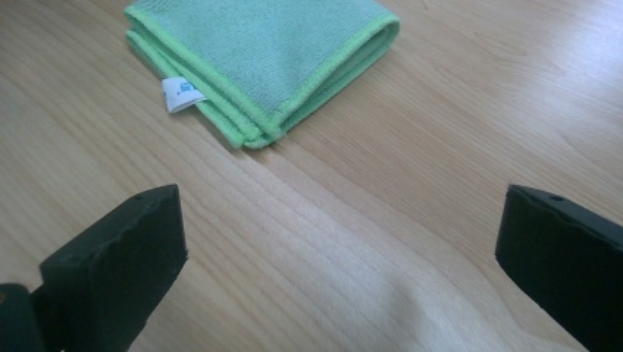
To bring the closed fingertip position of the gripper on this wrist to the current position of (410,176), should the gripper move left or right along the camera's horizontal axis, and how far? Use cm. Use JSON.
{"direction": "right", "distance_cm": 4.2}

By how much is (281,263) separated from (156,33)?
0.150 meters

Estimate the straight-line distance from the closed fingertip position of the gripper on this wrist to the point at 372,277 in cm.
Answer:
4.9

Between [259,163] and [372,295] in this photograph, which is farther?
[259,163]

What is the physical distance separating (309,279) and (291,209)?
0.111 feet

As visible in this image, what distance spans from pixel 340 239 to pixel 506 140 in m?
0.111

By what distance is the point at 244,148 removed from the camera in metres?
0.169

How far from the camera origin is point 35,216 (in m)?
0.149

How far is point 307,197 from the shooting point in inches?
6.15

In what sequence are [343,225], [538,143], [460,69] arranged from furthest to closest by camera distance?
[460,69] > [538,143] > [343,225]

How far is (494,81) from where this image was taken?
19.7 cm

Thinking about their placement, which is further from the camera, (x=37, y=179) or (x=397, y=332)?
(x=37, y=179)

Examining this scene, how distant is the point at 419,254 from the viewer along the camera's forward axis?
0.472ft

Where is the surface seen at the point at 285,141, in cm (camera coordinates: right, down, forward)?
(-1.3, -1.8, 17.2)

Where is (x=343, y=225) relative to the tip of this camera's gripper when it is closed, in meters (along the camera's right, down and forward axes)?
(0.006, 0.017, 0.037)

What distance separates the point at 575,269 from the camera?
0.215 feet

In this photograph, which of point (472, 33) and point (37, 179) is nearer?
point (37, 179)

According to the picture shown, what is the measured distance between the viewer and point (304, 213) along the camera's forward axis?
15.2 centimetres

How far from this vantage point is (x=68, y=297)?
0.175 feet

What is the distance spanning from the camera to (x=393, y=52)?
0.682 ft

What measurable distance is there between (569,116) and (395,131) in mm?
104

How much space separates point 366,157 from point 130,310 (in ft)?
0.422

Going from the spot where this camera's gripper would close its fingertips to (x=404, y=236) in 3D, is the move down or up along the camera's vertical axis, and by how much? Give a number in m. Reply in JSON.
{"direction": "down", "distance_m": 0.022}

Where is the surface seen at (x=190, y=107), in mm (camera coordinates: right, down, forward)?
(-69, -39, 182)

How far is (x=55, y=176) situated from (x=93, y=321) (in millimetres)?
140

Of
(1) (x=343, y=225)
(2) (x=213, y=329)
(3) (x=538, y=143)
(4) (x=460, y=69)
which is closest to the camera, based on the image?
(2) (x=213, y=329)

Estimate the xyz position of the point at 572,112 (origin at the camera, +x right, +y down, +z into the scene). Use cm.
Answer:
(15.4, -3.7, 18.6)
